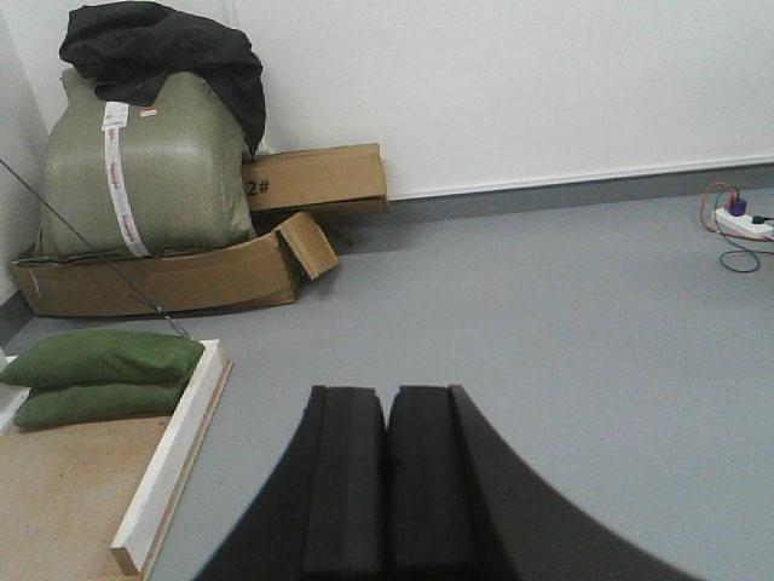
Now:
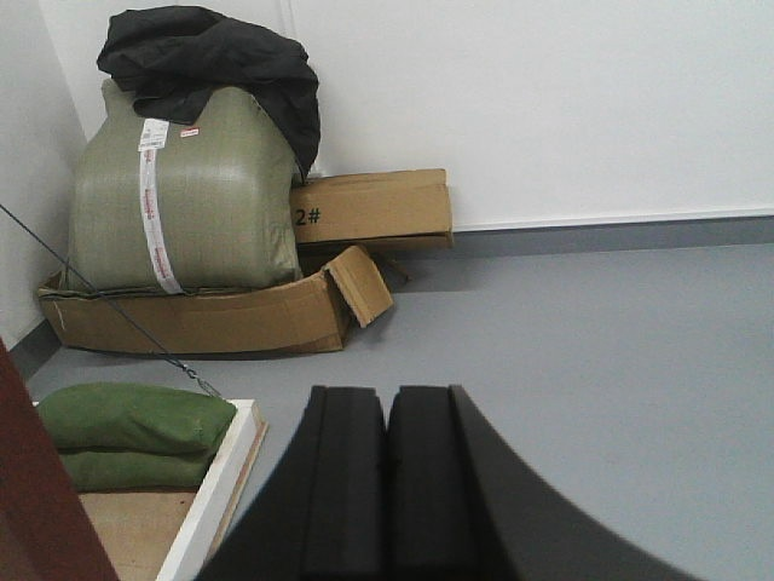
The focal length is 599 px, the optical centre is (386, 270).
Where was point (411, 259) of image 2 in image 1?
[354, 227]
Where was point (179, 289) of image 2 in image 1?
[146, 252]
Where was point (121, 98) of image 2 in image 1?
[83, 84]
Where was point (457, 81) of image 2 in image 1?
[385, 65]
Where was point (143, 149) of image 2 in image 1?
[106, 128]
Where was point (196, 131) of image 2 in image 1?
[154, 111]
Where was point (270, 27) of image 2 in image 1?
[216, 19]
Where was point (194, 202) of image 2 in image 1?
[156, 173]
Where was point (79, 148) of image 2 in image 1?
[40, 131]
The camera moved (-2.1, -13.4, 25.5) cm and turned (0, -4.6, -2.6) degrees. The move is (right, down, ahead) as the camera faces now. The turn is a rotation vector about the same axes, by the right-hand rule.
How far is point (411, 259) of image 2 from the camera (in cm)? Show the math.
Same point in image 1: (354, 227)
Lens distortion: small
With the camera's turn undone = (354, 227) rotated by (0, 4.6, 2.6) degrees = (404, 227)
Disparity in y = 227 - 259 = -32 px
Pixels from centre = 227 - 270 = -43 px
Depth = (focal length * move down - pixels from centre * move ahead) / disparity = (599 * (-13.4) - (-43) * 25.5) / (-32) = (-8026.6 - (-1096.5)) / (-32) = -6930.1 / (-32) = 216.6 cm
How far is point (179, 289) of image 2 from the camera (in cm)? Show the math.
Same point in image 1: (146, 252)
Lens distortion: small
With the camera's turn undone = (146, 252) rotated by (0, 4.6, 2.6) degrees = (201, 243)
Disparity in y = 243 - 289 = -46 px
Pixels from centre = 243 - 270 = -27 px
Depth = (focal length * move down - pixels from centre * move ahead) / disparity = (599 * (-13.4) - (-27) * 25.5) / (-46) = (-8026.6 - (-688.5)) / (-46) = -7338.1 / (-46) = 159.5 cm
